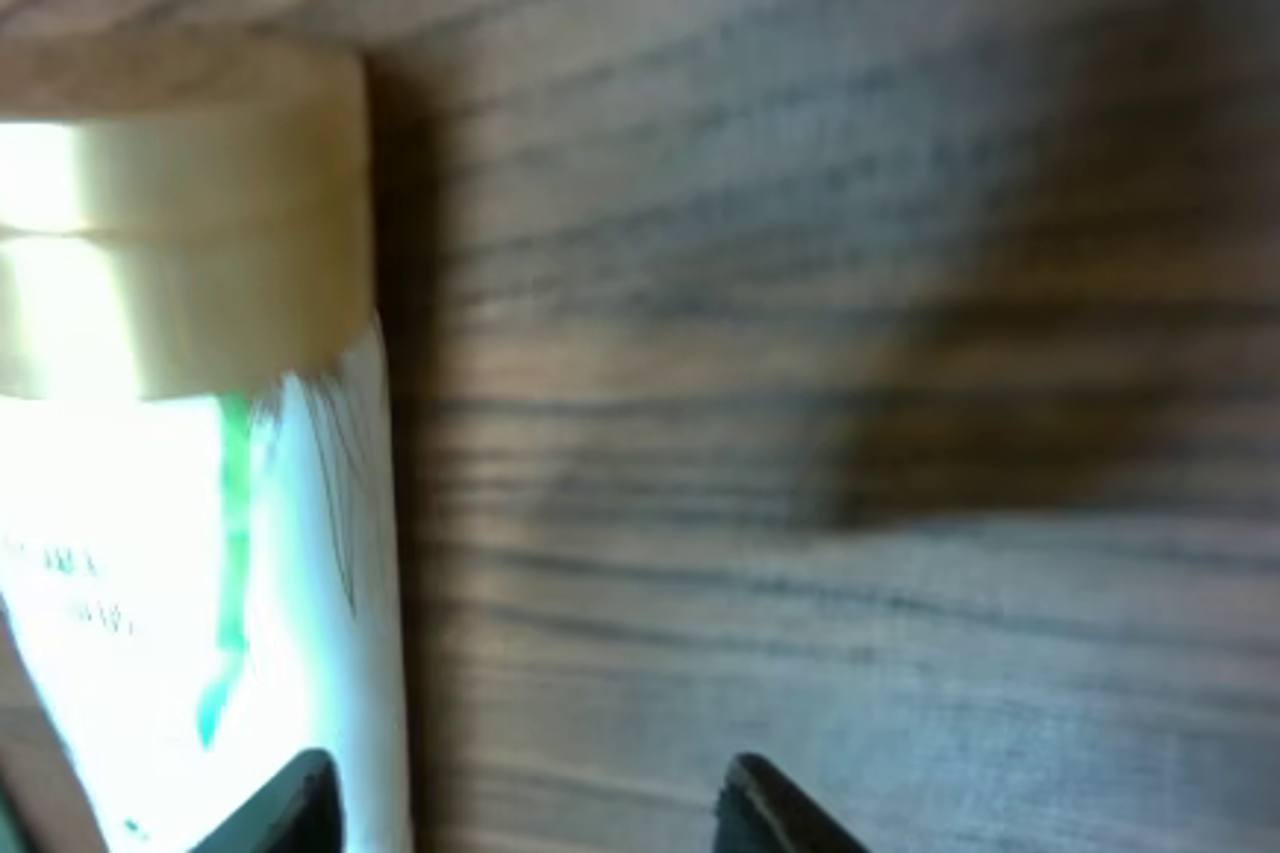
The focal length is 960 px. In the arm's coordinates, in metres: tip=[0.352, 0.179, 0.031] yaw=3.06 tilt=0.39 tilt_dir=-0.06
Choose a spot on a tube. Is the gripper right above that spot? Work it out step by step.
Tube: pixel (116, 175)
Where the gripper would land: (635, 605)
Offset right in the picture: about -0.036 m
Offset up in the picture: about 0.059 m
Picture right, in the arm's axes = (cos(yaw), sin(yaw)) = (cos(3.06), sin(3.06)) = (-0.997, 0.082)
Picture up, in the arm's axes = (-sin(yaw), cos(yaw)) = (-0.082, -0.997)
Move = offset right * picture right + offset up * picture up = -0.036 * (-0.997, 0.082) + 0.059 * (-0.082, -0.997) = (0.031, -0.062) m
New position = tip + move = (0.352, 0.179) + (0.031, -0.062) = (0.383, 0.117) m
Distance to move = sqrt(0.031^2 + (-0.062)^2) = 0.069 m
Lined up (within 0.02 m)? 0.069 >= 0.02, so no
